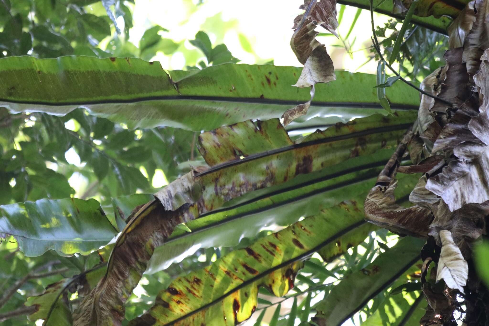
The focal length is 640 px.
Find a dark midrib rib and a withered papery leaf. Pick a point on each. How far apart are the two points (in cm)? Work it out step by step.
Dark midrib rib: at (305, 145), depth ≈ 141.1 cm
Withered papery leaf: at (388, 204), depth ≈ 115.3 cm
Offset across the image ≈ 16.7 cm
Depth offset = 141.1 − 115.3 = 25.8 cm
Total distance = √(offset across the image² + depth offset²) = √(16.7² + 25.8²) = 30.7 cm
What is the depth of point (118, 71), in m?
1.36
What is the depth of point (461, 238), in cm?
105.1
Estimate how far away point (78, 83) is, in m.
1.33
